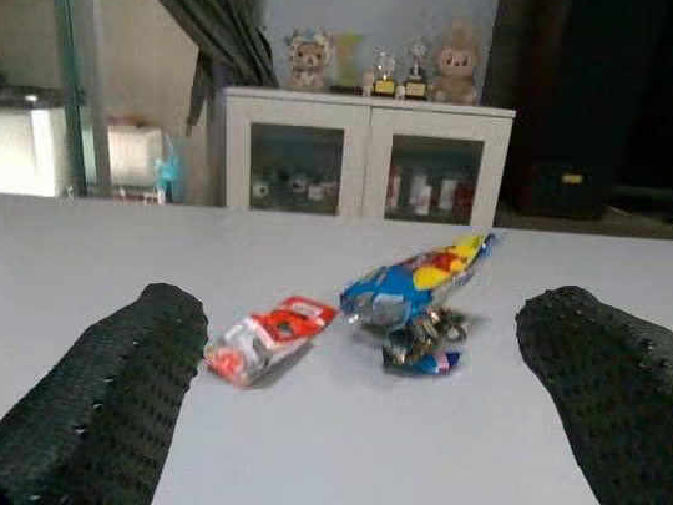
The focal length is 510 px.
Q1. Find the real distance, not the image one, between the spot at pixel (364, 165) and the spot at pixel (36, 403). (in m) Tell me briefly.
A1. About 1.158 meters.

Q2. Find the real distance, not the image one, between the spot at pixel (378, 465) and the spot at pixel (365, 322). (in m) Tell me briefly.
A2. About 0.174 meters.

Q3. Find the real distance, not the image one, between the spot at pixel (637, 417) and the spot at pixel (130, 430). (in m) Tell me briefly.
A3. About 0.073 meters.

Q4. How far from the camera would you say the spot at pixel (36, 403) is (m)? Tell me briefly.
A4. Looks like 0.063 meters.

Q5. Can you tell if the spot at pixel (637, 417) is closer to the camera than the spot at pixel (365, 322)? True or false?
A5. true

